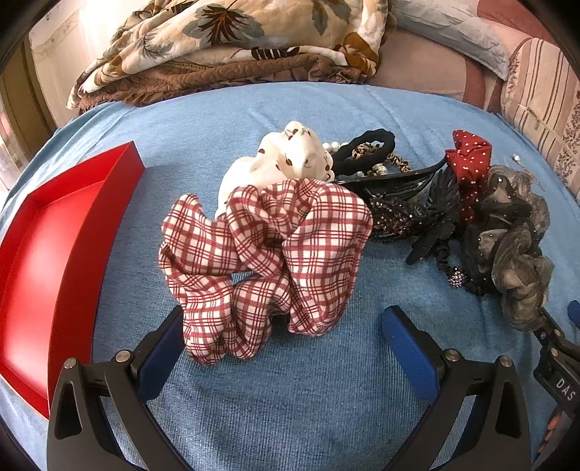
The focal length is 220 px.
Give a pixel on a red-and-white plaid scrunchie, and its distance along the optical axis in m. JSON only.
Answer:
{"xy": [265, 261], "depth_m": 0.076}

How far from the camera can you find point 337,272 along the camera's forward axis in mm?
79

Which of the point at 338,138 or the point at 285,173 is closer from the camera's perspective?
the point at 285,173

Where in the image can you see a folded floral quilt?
(225,47)

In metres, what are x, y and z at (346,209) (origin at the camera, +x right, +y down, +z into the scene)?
(0.020, -0.012, 0.076)

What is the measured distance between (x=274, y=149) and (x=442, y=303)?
0.413 feet

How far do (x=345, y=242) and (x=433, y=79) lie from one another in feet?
1.79

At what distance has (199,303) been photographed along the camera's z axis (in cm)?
7.6

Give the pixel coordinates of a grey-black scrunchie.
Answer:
(515,246)

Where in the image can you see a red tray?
[54,261]

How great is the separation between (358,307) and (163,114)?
0.39m

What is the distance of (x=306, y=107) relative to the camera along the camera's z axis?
0.807 ft

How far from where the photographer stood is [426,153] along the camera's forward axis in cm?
18.9

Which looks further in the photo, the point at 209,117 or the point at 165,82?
the point at 165,82

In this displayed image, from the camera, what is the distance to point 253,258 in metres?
0.07

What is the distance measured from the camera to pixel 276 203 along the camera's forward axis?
0.08 metres

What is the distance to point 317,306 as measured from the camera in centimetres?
7.9

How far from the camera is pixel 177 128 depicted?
0.24 m

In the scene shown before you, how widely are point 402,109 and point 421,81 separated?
221 millimetres

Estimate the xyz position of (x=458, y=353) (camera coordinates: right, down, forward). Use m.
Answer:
(0.064, 0.042, 0.059)

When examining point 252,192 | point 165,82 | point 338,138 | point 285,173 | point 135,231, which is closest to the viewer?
point 252,192

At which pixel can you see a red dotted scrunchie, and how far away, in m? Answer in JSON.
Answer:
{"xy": [469, 159], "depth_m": 0.105}

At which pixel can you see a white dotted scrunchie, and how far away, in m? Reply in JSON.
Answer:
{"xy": [290, 159], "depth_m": 0.097}
